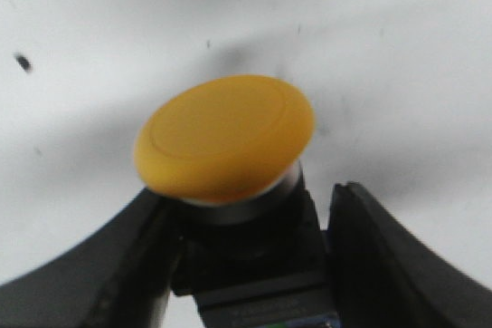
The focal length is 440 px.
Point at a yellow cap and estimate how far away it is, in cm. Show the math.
Location: (226, 138)
Edges: (137, 167), (313, 114)
Size in pixels = sqrt((313 - 137)^2 + (167 - 114)^2) = 184 px
Physical size: about 4.3 cm
Distance from the camera = focal length * physical size / size in pixels = 440 * 4.3 / 184 = 10.3 cm
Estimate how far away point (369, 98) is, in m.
0.17
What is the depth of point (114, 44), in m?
0.15
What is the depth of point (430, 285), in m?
0.07
